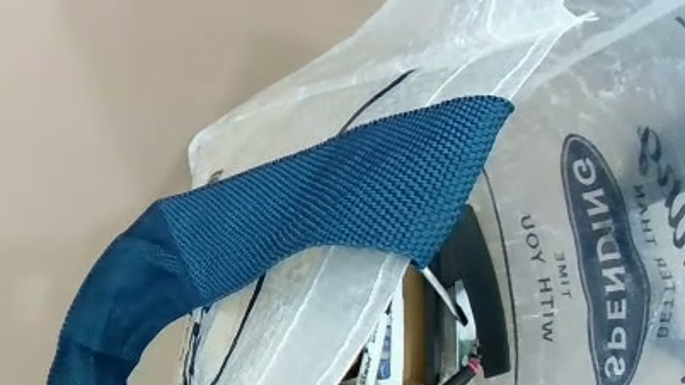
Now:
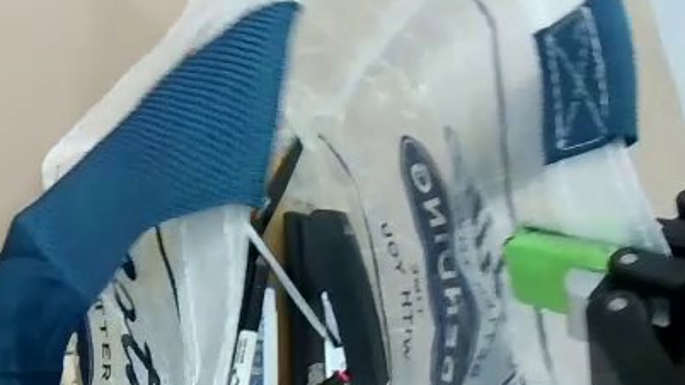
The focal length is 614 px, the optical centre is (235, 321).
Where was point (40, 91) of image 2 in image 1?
[186, 77]
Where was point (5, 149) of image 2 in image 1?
[152, 130]
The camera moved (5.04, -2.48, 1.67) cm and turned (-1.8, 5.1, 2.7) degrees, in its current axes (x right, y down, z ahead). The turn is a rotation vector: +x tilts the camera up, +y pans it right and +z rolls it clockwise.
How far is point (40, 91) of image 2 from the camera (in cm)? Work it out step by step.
Same point in image 1: (186, 77)
Lens distortion: too large to triangulate
Estimated depth ≈ 36.3 cm
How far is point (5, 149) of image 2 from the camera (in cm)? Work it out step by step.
Same point in image 1: (152, 130)
Lens distortion: too large to triangulate
Estimated depth ≈ 35.9 cm
